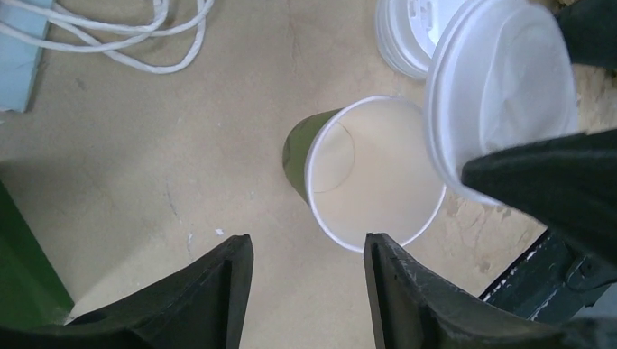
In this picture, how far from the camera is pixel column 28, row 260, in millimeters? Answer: The range from the camera to pixel column 28, row 260 is 241 mm.
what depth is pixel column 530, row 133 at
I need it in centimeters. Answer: Pixel column 530, row 133 sits 15.6 cm from the camera.
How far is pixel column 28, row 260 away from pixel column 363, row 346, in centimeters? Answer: distance from pixel column 28, row 260 to pixel column 363, row 346 is roughly 27.5 cm
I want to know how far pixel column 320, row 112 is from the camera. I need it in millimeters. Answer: From where the picture was taken, pixel column 320, row 112 is about 311 mm away.
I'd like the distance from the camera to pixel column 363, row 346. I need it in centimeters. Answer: In camera coordinates, pixel column 363, row 346 has a depth of 36.1 cm.
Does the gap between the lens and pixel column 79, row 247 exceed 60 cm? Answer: no
